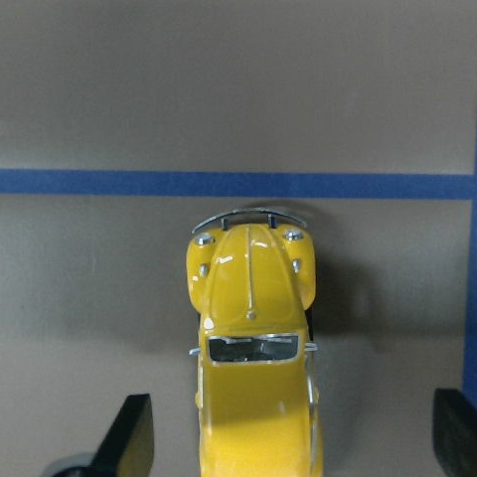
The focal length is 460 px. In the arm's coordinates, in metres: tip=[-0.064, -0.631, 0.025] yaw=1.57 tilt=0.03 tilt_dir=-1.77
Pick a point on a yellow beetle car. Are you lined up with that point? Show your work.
Yellow beetle car: pixel (256, 368)
Where the gripper would land: (288, 405)
Error right in the image ≈ -0.011 m
Error up in the image ≈ 0.014 m
Image right, in the arm's axes = (cos(yaw), sin(yaw)) = (cos(1.57), sin(1.57)) = (0.001, 1.000)
Image up, in the arm's axes = (-sin(yaw), cos(yaw)) = (-1.000, 0.001)
Move = error right × image right + error up × image up = -0.011 × (0.001, 1.000) + 0.014 × (-1.000, 0.001) = (-0.014, -0.011) m
New position = tip + move = (-0.064, -0.631) + (-0.014, -0.011) = (-0.078, -0.642) m
Length of the move = √((-0.014)² + (-0.011)²) = 0.018 m
Lined up (within 0.02 m)? 0.018 < 0.02, so yes
